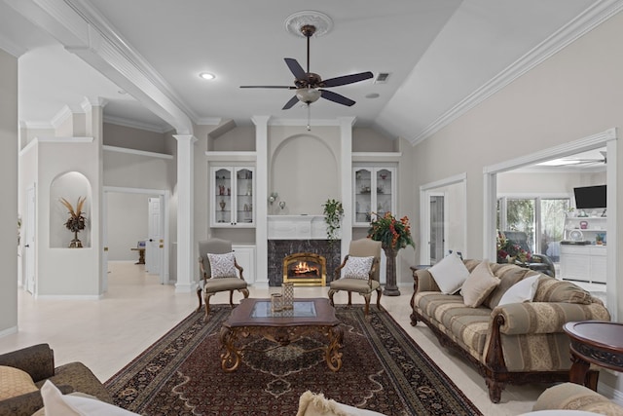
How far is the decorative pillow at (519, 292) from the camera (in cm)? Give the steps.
Edge pixels: (497, 306), (541, 275)
True size ≈ 45.3 cm
Size in the image = sqrt((541 - 497)^2 + (306 - 275)^2) = 54 px
Focal length ≈ 370 px
Depth = focal length * true size / size in the image = 370 * 45.3 / 54 = 310.4 cm
